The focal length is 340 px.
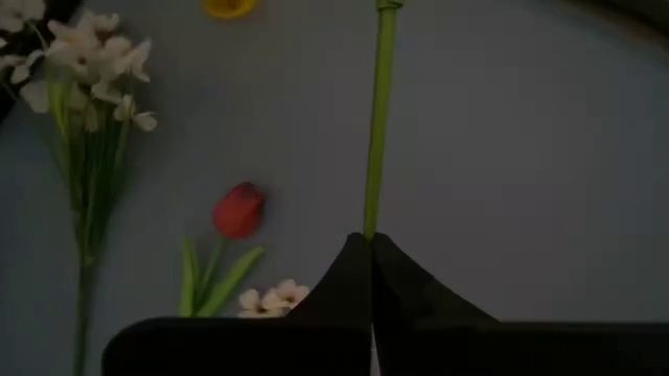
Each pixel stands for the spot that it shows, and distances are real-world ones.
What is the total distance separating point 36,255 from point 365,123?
0.315 m

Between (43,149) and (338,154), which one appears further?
(43,149)

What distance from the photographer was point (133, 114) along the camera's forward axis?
0.948ft

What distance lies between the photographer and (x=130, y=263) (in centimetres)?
29.1

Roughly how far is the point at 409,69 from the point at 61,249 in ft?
1.119

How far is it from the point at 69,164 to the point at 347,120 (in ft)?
0.755

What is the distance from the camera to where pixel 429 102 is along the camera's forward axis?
27.1 centimetres

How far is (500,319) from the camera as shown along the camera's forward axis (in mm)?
247

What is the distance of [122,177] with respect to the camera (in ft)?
0.982

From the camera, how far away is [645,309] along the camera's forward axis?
0.777ft

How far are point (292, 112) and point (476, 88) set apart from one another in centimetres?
15.0

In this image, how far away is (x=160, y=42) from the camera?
1.011ft

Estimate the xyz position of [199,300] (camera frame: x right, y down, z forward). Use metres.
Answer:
(-0.111, 0.089, 0.272)

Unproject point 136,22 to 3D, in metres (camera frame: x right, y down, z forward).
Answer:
(-0.188, -0.157, 0.314)

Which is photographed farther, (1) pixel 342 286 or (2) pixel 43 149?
(2) pixel 43 149

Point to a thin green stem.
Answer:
(378,115)

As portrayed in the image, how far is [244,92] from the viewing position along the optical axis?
293 millimetres
